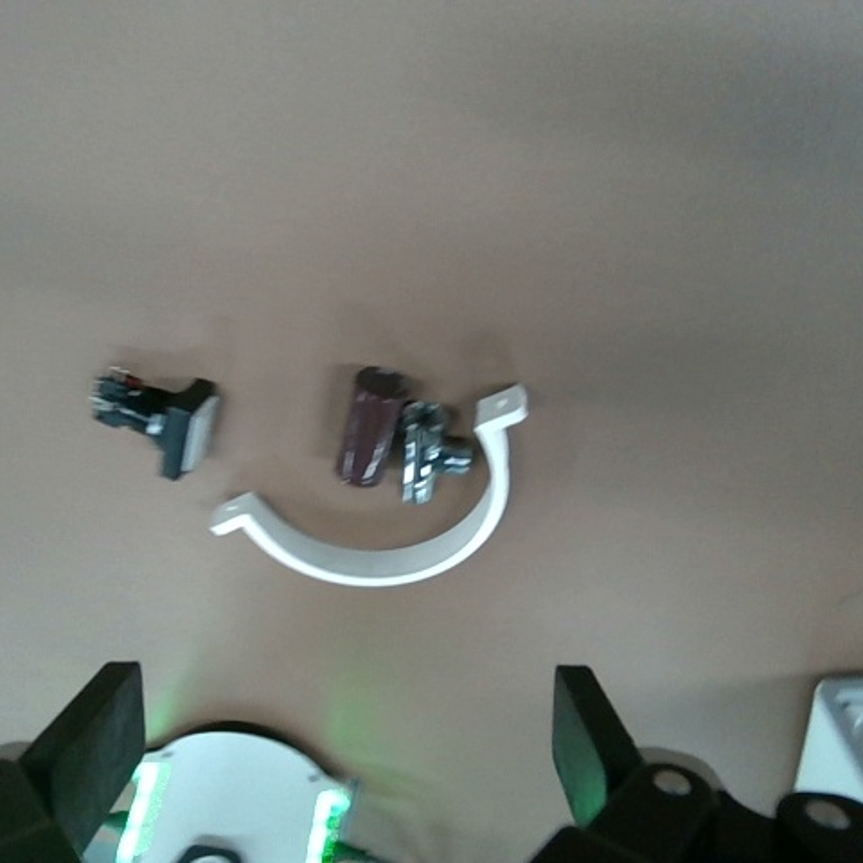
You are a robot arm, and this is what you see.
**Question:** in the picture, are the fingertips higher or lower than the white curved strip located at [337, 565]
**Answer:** lower

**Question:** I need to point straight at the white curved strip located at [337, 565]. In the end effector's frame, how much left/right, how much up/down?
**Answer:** left 1.0 in / down 1.6 in

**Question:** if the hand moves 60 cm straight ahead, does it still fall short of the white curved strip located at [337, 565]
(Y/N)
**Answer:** N

